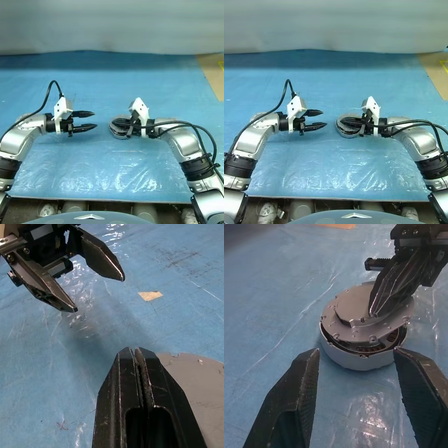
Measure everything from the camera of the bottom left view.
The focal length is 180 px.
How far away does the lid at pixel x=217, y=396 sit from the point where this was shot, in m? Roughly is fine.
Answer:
Depth: 0.11m.
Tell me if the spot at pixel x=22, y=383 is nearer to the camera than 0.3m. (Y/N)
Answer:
Y.
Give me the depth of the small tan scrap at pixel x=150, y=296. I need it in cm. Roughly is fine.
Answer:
25cm, roughly.
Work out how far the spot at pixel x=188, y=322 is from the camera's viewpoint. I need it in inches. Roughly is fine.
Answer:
Maybe 8in.
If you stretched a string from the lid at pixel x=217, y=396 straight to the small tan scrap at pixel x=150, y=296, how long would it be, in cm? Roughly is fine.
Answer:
Best guess: 17cm.
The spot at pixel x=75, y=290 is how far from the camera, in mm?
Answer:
Its depth is about 317mm.
